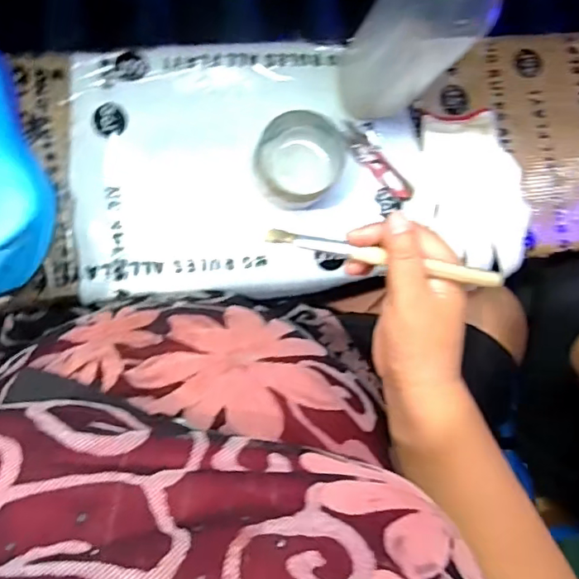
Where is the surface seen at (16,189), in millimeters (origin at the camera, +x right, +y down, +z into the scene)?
(-180, -66, 343)

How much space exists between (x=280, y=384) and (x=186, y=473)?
0.395ft

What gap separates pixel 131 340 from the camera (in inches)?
13.51

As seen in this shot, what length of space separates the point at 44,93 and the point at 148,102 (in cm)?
10.1

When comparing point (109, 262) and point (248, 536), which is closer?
point (248, 536)

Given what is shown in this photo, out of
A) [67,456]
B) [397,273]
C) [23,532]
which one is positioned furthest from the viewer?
[397,273]

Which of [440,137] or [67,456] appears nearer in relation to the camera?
[67,456]

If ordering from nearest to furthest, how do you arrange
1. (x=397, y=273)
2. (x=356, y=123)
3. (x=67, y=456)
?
(x=67, y=456)
(x=397, y=273)
(x=356, y=123)

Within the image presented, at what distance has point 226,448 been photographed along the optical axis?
25.6cm

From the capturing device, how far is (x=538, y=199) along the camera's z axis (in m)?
0.59

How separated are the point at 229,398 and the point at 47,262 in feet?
0.89

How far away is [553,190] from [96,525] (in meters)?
0.57

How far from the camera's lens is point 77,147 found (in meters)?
0.50

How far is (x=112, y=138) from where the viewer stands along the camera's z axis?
0.51m

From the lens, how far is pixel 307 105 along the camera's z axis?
1.768ft

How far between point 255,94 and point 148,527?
0.43 m

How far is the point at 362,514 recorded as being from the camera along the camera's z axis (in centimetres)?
24.6

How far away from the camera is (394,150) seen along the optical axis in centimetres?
55.5

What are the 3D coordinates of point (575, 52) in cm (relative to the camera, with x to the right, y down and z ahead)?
(33.1, -27.5, 61.6)

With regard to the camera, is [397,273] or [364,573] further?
[397,273]

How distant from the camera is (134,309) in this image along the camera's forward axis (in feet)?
1.29

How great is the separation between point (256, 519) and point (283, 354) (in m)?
0.15

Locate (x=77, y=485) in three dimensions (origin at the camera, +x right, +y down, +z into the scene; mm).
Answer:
(-84, 78, 211)
